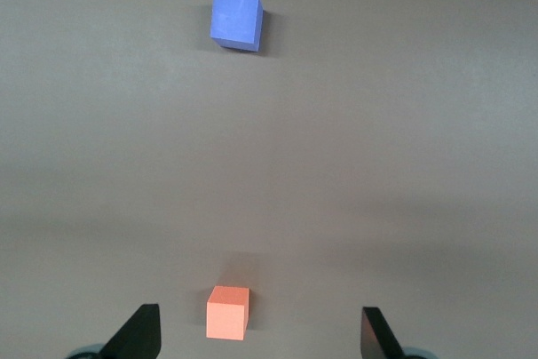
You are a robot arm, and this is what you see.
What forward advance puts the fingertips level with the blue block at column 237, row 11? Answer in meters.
0.318 meters
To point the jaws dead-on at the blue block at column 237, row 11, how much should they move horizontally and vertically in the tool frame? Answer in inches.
Left 2.0 inches, up 10.1 inches
